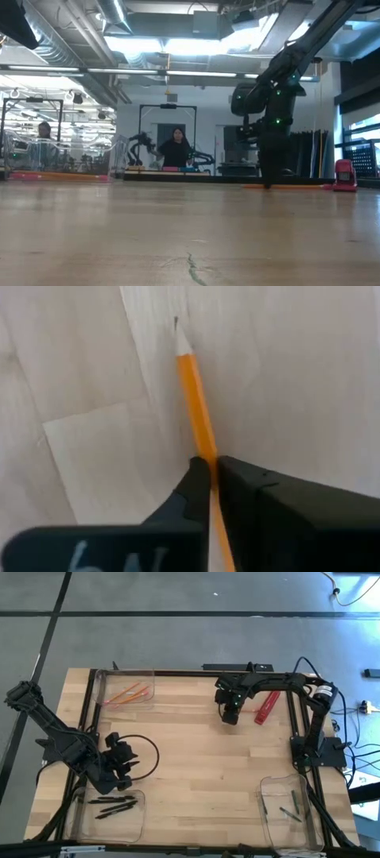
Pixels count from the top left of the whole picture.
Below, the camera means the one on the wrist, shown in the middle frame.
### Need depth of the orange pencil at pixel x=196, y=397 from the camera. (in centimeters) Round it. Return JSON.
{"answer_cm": 10}

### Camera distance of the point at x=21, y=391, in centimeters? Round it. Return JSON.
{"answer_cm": 10}

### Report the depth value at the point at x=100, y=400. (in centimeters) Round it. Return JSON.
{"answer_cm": 10}

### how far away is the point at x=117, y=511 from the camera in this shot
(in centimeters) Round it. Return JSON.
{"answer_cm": 11}

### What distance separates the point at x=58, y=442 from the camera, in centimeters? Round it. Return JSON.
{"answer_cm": 10}

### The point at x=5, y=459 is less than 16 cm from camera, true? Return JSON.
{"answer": true}

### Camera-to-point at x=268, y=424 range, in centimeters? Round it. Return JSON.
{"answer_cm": 10}

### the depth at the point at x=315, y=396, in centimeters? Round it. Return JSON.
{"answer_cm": 10}

